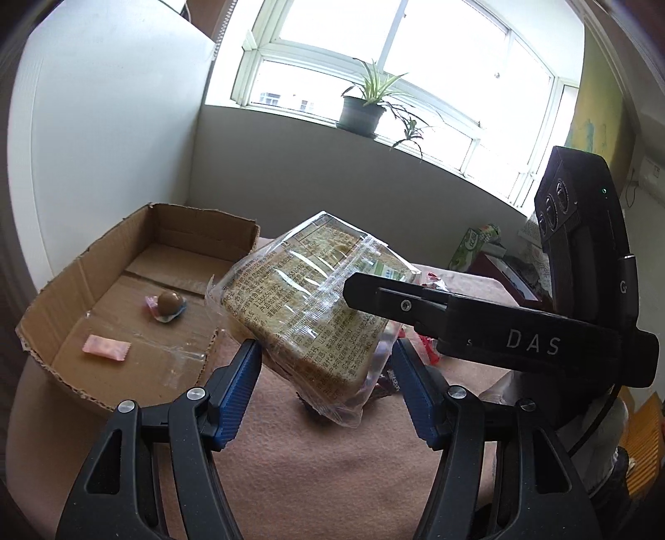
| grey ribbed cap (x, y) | no grey ribbed cap in view |
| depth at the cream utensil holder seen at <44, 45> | not in this picture |
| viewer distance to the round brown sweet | 8.4 in |
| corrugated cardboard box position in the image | <125, 291> |
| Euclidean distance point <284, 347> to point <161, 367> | 5.8 in |
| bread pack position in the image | <308, 308> |
